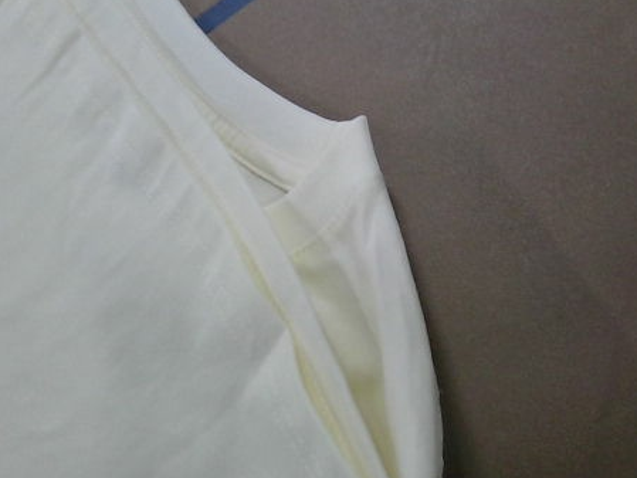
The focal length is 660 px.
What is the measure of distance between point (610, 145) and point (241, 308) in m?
0.134

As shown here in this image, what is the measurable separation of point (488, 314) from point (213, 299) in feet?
0.311

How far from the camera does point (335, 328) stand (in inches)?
8.45

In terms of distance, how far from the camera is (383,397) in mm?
200

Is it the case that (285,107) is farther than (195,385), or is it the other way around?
(285,107)

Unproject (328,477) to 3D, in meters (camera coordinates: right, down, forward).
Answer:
(0.003, 0.074, 0.203)

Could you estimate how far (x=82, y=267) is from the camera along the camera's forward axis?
25.4 centimetres

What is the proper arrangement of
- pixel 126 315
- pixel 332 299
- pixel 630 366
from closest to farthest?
pixel 630 366
pixel 332 299
pixel 126 315

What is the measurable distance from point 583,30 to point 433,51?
0.171ft

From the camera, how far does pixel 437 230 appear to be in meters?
0.218

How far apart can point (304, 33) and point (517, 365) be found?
14.9cm

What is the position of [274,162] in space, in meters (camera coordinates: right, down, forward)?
(-0.016, -0.028, 0.243)

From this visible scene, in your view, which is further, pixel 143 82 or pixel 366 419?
pixel 143 82

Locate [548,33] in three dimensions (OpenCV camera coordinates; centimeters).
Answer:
(8.0, -7.2, 22.4)

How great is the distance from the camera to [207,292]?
235 mm

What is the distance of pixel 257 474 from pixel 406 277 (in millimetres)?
79

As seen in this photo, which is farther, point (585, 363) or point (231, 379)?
point (231, 379)

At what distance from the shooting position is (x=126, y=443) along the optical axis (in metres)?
0.229

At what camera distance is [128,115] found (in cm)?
26.8

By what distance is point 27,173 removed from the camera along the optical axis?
275 mm

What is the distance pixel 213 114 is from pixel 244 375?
102 millimetres

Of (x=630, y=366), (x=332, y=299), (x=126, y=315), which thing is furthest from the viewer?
(x=126, y=315)

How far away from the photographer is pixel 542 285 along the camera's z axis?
0.202 metres
